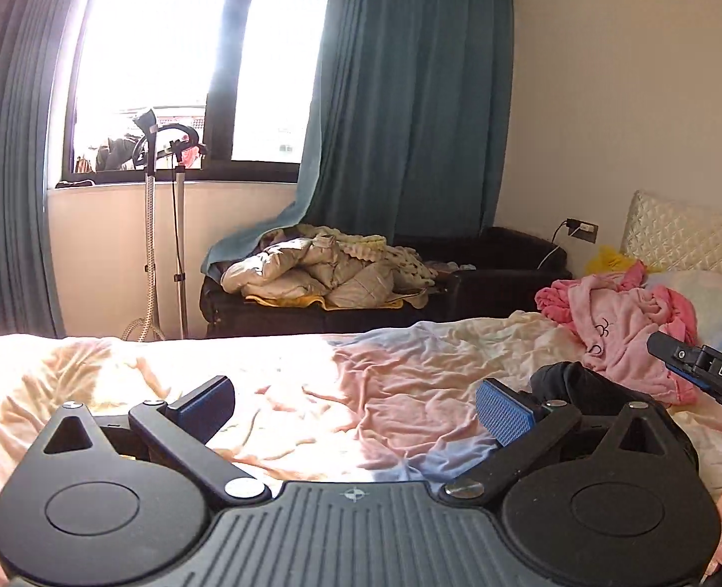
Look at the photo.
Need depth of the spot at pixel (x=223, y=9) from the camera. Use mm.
1371 millimetres.
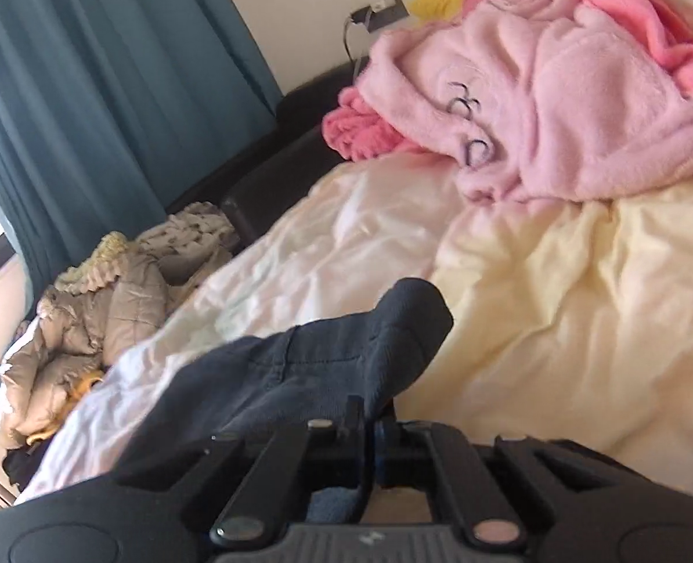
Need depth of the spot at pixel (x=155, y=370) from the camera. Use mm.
377 millimetres.
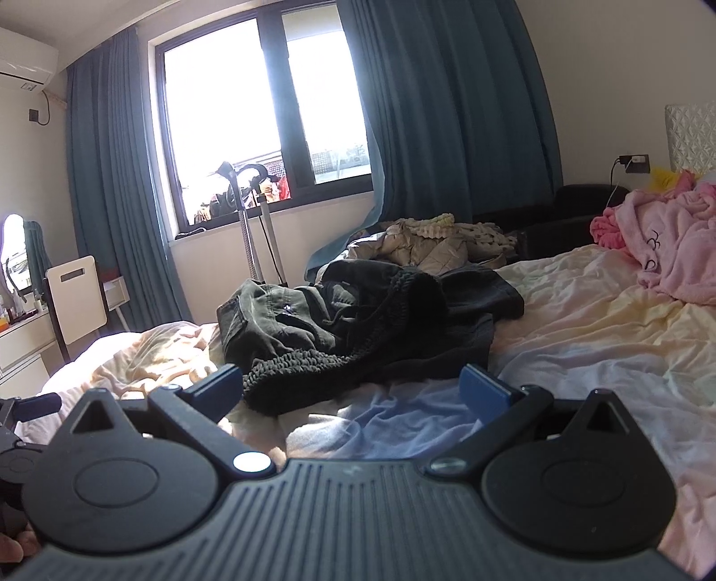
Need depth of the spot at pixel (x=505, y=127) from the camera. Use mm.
1624 millimetres.
